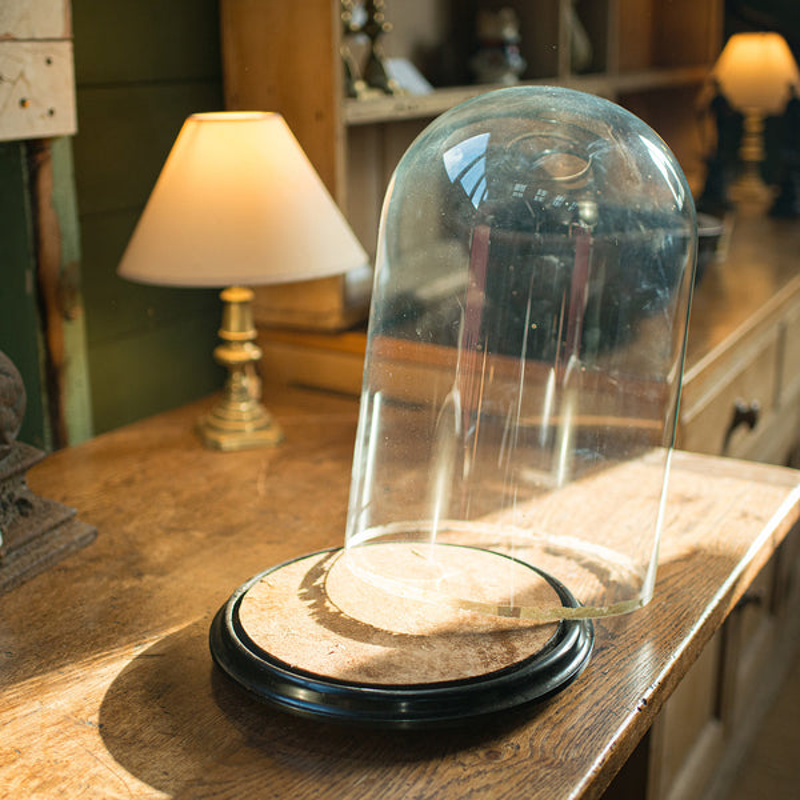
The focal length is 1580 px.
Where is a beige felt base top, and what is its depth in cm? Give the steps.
Pixel: (380, 627)
Edges: (239, 611), (546, 643)
Size in pixels = √((546 - 239)² + (643 - 611)²) = 309 px
Physical size ≈ 23.9 cm
Depth = focal length · physical size / size in pixels = 1580 · 23.9 / 309 = 122.2 cm
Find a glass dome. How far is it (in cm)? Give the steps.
Pixel: (522, 359)
Edges: (494, 611), (558, 91)
Size in pixels = √((558 - 494)² + (611 - 91)²) = 524 px
Physical size ≈ 46.4 cm
Depth = focal length · physical size / size in pixels = 1580 · 46.4 / 524 = 139.9 cm
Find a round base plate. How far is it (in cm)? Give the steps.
Pixel: (386, 651)
Edges: (212, 632), (583, 667)
Size in pixels = √((583 - 212)² + (667 - 632)²) = 373 px
Physical size ≈ 28.3 cm
Depth = focal length · physical size / size in pixels = 1580 · 28.3 / 373 = 119.9 cm
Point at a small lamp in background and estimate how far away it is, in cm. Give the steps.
Pixel: (239, 243)
Edges: (239, 112), (239, 448)
Size in pixels = 448 - 112 = 336 px
Physical size ≈ 34.6 cm
Depth = focal length · physical size / size in pixels = 1580 · 34.6 / 336 = 162.7 cm
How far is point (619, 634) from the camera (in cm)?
128.8
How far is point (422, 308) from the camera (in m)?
1.388
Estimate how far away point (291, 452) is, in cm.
174.3
